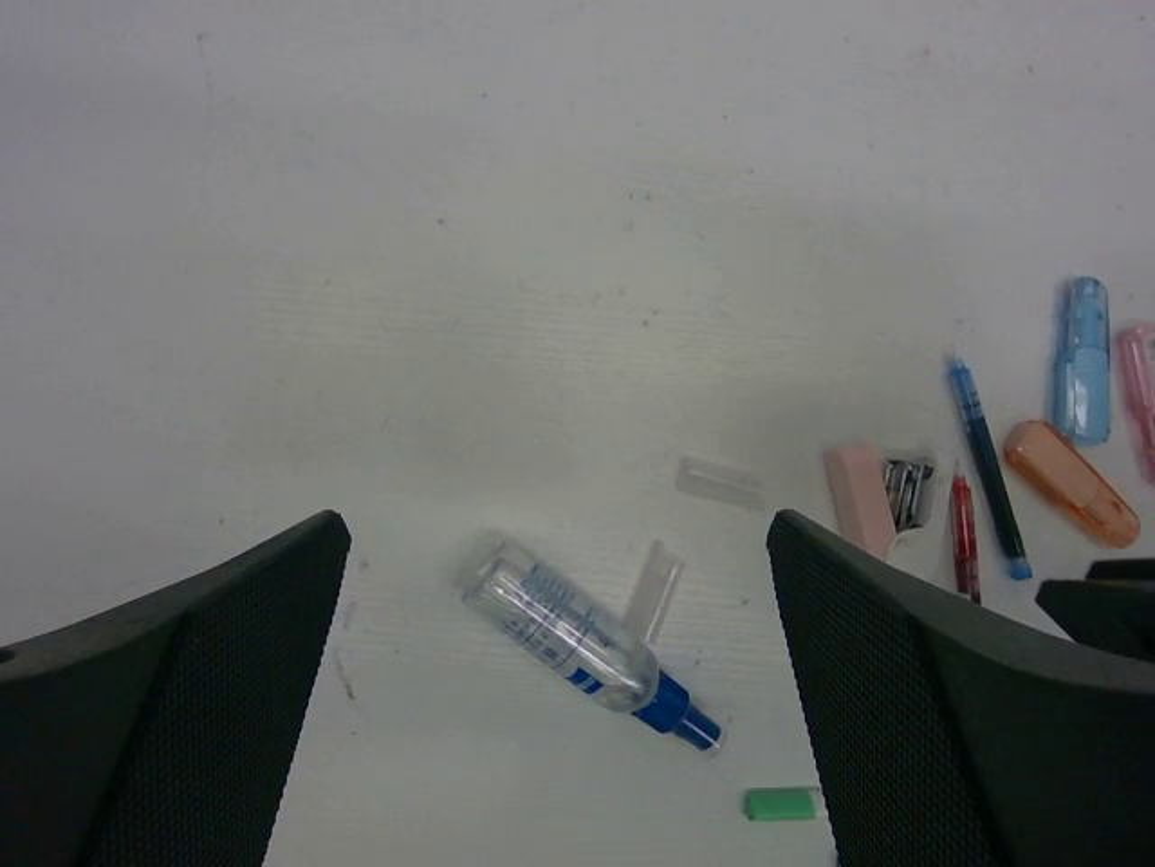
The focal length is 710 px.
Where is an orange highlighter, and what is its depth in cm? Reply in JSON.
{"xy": [1036, 450], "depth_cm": 34.4}
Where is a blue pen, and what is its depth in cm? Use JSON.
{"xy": [984, 452], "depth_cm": 34.6}
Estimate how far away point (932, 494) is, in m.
0.322
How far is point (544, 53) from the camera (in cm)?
31.7
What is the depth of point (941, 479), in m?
0.349
